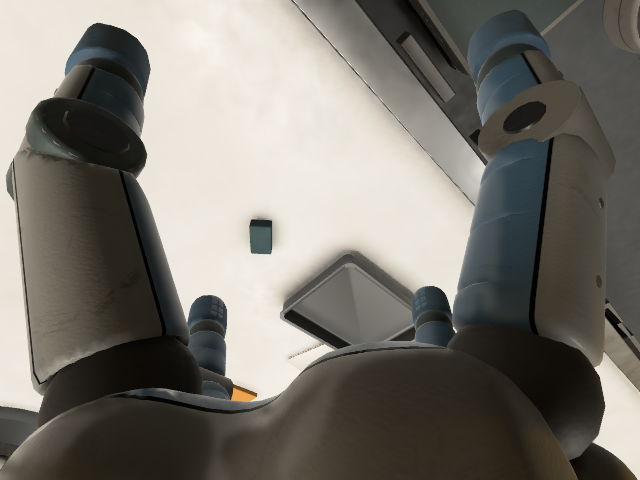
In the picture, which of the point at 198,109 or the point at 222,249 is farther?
the point at 222,249

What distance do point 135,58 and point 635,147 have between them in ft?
6.290

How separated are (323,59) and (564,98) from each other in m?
0.314

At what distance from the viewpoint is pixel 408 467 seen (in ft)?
0.087

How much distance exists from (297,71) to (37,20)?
0.248 m

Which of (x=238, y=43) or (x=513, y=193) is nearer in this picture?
(x=513, y=193)

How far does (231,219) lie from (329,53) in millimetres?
243

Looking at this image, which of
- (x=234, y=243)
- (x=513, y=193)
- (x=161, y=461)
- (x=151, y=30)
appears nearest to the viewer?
(x=161, y=461)

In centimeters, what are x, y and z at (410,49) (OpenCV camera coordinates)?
(11.0, -23.1, 39.2)

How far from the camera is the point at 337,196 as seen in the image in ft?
1.427

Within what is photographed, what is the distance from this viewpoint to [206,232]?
0.465 meters

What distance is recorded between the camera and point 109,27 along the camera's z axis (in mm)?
104

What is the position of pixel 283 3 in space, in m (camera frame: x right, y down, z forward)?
(-0.034, -0.222, 0.304)

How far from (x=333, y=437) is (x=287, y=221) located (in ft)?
1.422

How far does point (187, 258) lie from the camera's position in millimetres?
494

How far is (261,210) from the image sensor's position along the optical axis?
17.51 inches

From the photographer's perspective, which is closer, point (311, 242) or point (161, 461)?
point (161, 461)

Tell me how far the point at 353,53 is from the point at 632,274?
2373 millimetres

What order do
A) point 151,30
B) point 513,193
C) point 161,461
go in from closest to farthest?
point 161,461
point 513,193
point 151,30

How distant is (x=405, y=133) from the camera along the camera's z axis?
38.5 cm

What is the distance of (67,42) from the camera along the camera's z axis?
318 millimetres

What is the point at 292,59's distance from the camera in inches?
13.11

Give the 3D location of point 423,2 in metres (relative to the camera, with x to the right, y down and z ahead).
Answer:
(0.267, -0.614, 0.836)
